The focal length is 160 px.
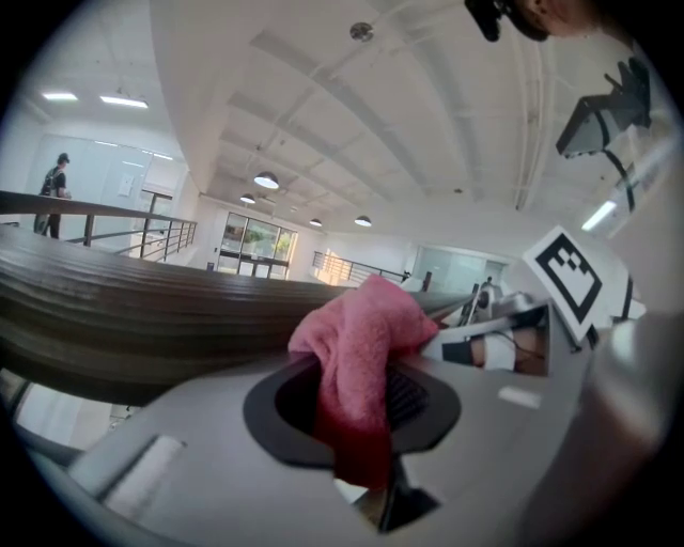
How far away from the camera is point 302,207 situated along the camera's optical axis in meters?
7.327

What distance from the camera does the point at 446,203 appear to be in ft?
13.694

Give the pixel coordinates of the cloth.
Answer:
(361, 340)

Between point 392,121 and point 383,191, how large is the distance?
9.394ft

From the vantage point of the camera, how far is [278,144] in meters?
3.501

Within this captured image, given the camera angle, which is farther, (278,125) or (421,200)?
(421,200)

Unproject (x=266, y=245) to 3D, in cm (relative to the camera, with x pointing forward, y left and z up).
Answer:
(722.0, 368.5, 95.6)

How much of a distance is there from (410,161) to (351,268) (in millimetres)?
4526

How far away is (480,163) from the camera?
92.50 inches

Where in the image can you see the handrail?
(119, 316)

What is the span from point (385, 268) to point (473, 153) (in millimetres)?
4424

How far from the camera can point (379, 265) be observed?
237.59 inches

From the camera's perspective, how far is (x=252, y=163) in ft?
14.563

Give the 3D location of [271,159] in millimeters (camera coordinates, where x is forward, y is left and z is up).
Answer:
(3974, 2094, 3088)

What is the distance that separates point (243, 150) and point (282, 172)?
1.605 metres

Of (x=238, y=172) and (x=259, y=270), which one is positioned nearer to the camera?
(x=238, y=172)

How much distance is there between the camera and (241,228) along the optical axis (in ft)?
20.410

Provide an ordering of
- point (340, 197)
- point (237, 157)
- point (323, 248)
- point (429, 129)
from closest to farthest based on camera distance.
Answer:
point (429, 129) → point (237, 157) → point (340, 197) → point (323, 248)

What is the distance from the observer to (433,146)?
260.0cm
